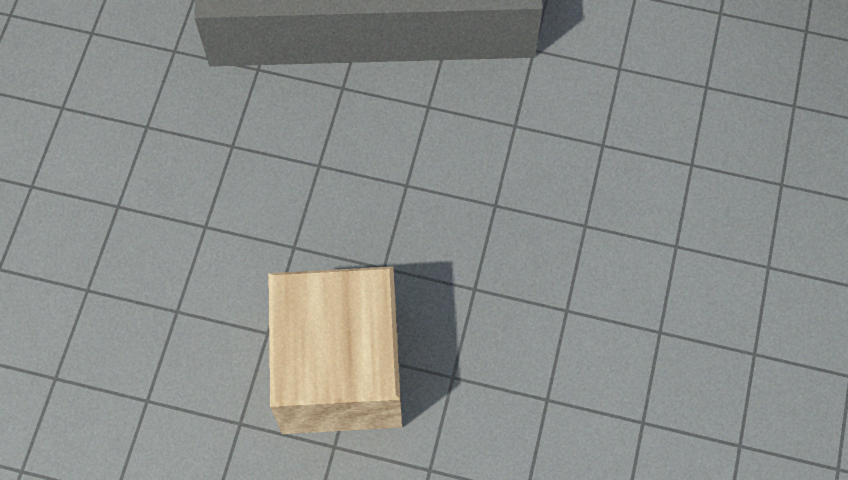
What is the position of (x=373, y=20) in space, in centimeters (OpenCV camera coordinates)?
(-1.5, -6.4, 38.5)

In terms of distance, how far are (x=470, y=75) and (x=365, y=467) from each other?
0.125 m

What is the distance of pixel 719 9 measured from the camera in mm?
415

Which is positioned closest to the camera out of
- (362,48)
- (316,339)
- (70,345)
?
(316,339)

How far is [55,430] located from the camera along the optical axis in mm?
364

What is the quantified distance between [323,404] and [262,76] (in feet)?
0.387

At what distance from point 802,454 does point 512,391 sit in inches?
3.19

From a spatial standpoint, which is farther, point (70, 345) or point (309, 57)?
point (309, 57)

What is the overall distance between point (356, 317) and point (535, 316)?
60 millimetres

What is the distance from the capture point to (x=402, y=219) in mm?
388

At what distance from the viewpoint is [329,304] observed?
1.130 ft

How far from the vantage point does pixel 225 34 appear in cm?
39.0

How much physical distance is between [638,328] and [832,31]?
0.118 metres

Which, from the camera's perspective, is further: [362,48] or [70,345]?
[362,48]

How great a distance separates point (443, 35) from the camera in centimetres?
39.4

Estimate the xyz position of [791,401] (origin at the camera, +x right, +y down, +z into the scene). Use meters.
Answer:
(0.102, 0.045, 0.367)

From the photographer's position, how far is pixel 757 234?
0.386 metres

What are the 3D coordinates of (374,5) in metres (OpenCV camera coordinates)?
(-0.014, -0.068, 0.382)

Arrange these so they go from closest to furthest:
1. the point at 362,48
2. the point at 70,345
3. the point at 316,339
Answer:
the point at 316,339
the point at 70,345
the point at 362,48

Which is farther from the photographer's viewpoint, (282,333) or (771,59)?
(771,59)

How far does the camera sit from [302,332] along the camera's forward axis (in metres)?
0.342

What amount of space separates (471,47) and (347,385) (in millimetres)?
121

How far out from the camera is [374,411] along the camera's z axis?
0.346 m
